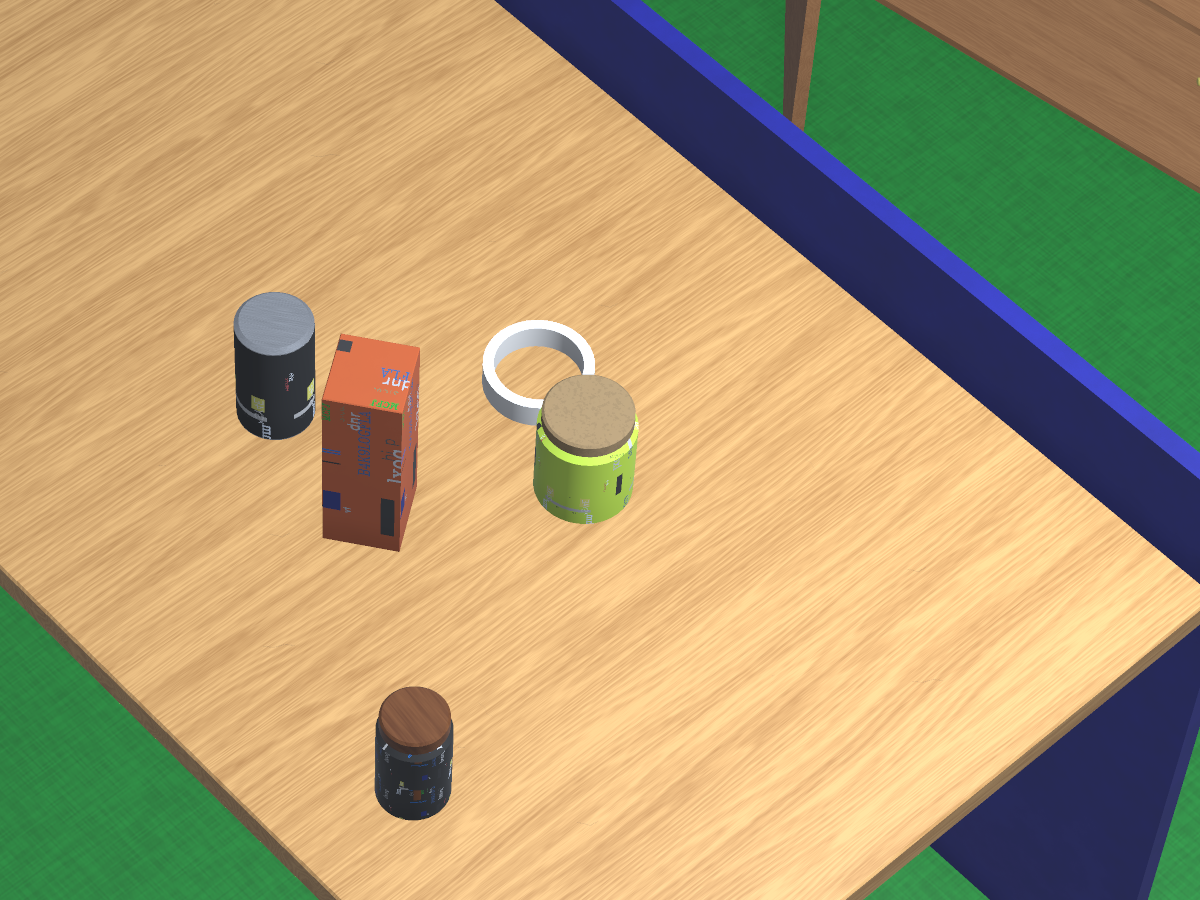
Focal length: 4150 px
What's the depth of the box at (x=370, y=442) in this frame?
3.28m
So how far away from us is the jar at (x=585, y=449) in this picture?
3.34m
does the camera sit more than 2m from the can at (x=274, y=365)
yes
